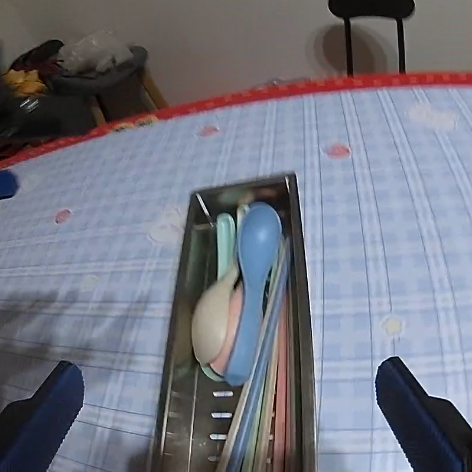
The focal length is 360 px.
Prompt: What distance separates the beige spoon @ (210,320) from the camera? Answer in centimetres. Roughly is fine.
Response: It's about 25 centimetres away.

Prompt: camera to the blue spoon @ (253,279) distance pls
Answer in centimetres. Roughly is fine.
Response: About 27 centimetres.

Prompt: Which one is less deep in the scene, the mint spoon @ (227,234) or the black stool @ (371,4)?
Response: Should be the mint spoon.

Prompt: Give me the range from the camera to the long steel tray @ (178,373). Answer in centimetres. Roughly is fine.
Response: I'd estimate 23 centimetres.

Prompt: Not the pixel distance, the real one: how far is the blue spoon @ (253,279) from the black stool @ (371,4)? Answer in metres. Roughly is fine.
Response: My estimate is 0.94 metres.

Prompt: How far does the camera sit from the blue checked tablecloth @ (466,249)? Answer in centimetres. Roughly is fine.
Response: Maybe 25 centimetres.

